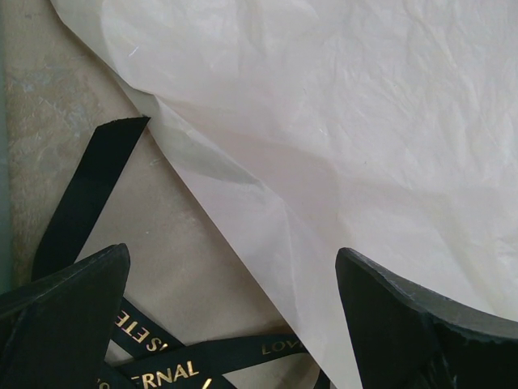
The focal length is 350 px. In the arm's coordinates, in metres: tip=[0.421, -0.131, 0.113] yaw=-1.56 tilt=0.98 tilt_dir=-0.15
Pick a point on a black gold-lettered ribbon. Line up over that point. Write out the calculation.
Black gold-lettered ribbon: pixel (169, 365)
Spot straight below the gripper: (203, 247)
Offset right in the picture ≈ -0.021 m
Offset up in the picture ≈ -0.077 m
Picture right, in the arm's axes = (cos(yaw), sin(yaw)) = (cos(-1.56), sin(-1.56)) = (0.011, -1.000)
Picture up, in the arm's axes = (-sin(yaw), cos(yaw)) = (1.000, 0.011)
Move = offset right × picture right + offset up × picture up = -0.021 × (0.011, -1.000) + (-0.077) × (1.000, 0.011) = (-0.077, 0.020) m
Goal = tip + move = (0.421, -0.131) + (-0.077, 0.020) = (0.344, -0.111) m
Length of the move = √((-0.077)² + 0.020²) = 0.080 m
Already lined up (within 0.02 m)? 0.080 ≥ 0.02, so no
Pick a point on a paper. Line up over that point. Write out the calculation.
Paper: pixel (369, 125)
Spot straight below the gripper: (203, 247)
Offset right in the picture ≈ 0.133 m
Offset up in the picture ≈ 0.099 m
Picture right, in the arm's axes = (cos(yaw), sin(yaw)) = (cos(-1.56), sin(-1.56)) = (0.011, -1.000)
Picture up, in the arm's axes = (-sin(yaw), cos(yaw)) = (1.000, 0.011)
Move = offset right × picture right + offset up × picture up = 0.133 × (0.011, -1.000) + 0.099 × (1.000, 0.011) = (0.100, -0.132) m
Goal = tip + move = (0.421, -0.131) + (0.100, -0.132) = (0.521, -0.263) m
Length of the move = √(0.100² + (-0.132)²) = 0.166 m
Already lined up (within 0.02 m)? 0.166 ≥ 0.02, so no
